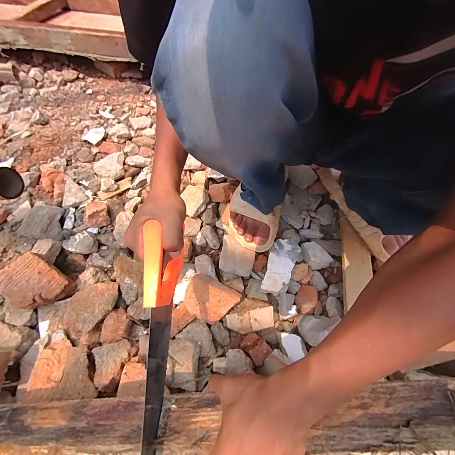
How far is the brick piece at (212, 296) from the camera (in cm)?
45.0
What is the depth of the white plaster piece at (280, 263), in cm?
52.3
